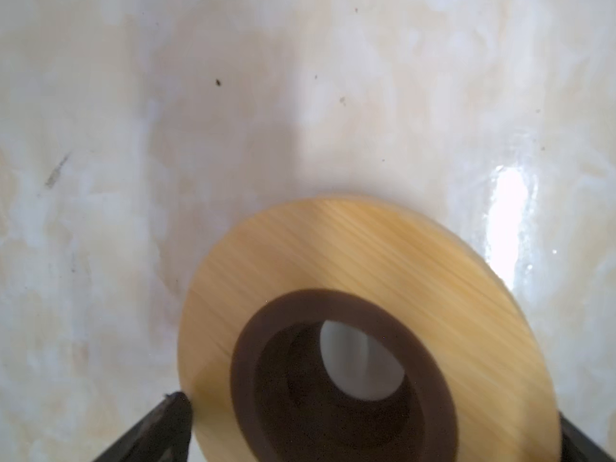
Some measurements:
Which vertical way does the arm shift, in its camera's picture, to aim straight at the wooden disc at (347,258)? Use a full sentence.
For the jaws to point directly at the wooden disc, the camera frame direction is up.
